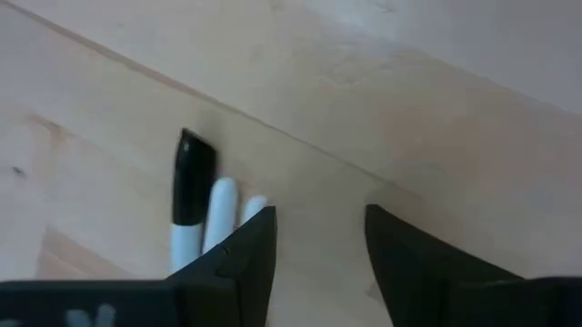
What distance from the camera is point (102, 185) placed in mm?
139

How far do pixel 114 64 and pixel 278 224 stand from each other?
0.323 feet

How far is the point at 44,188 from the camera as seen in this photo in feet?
0.486

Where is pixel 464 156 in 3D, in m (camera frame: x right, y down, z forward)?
(0.058, -0.003, 0.099)

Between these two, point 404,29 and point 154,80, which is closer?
point 404,29

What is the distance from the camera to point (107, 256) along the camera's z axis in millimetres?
145

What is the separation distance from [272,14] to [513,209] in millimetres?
108

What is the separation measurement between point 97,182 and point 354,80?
0.125 meters

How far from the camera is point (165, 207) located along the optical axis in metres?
0.132

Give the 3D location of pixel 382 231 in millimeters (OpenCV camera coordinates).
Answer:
(27, 20, 88)

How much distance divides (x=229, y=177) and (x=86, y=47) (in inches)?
3.39

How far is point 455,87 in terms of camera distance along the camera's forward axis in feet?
0.317

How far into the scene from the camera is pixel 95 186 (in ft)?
0.459

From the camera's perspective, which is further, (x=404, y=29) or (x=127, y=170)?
(x=127, y=170)

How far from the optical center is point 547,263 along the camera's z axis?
0.323ft

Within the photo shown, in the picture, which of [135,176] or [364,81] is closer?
[364,81]

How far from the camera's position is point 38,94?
139mm

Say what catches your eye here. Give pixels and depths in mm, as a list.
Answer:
- black-capped marker (190, 190): 117 mm
